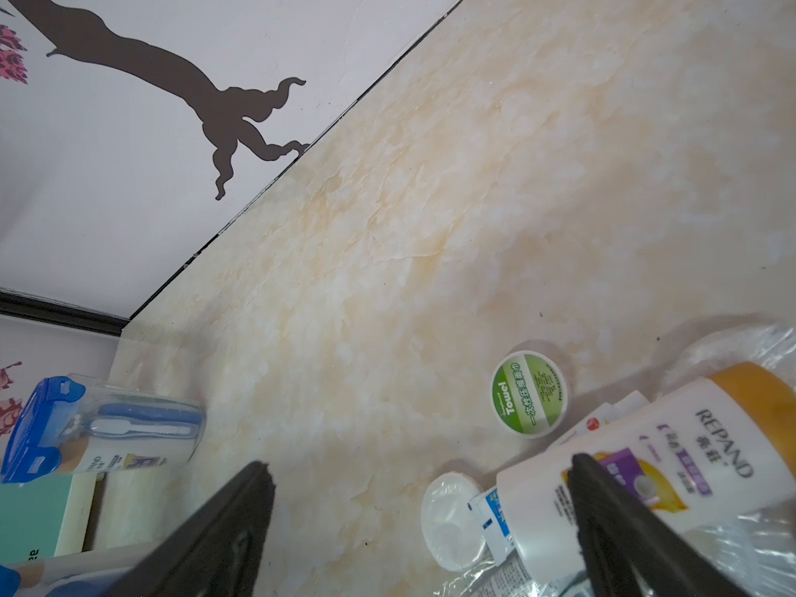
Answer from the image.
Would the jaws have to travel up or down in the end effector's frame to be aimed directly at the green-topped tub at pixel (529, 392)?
It's down in the gripper's frame.

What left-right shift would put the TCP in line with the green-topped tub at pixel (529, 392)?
Maybe 6.6 centimetres right.

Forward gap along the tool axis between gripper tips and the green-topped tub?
Looks like 9.4 centimetres.

